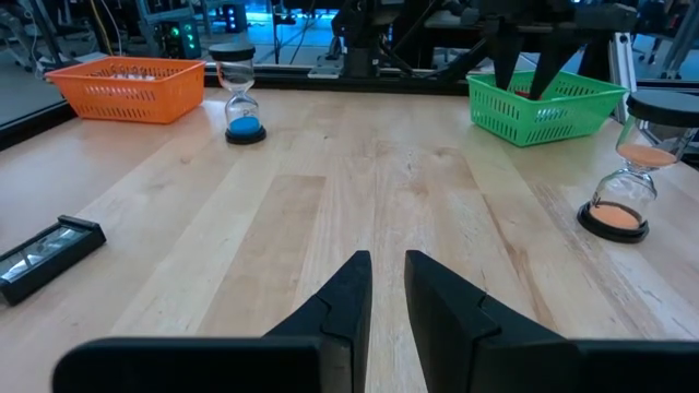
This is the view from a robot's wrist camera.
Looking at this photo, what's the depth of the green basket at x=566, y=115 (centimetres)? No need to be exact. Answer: 39 cm
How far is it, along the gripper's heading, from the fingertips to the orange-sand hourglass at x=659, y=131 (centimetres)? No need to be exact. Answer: 12 cm
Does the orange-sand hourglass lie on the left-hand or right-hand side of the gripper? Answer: right
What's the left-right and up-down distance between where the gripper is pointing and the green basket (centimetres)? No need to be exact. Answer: right: 22 cm, up: 1 cm
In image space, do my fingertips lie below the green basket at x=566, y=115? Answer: yes
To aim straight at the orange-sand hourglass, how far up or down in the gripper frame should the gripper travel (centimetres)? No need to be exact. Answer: up: 2 cm
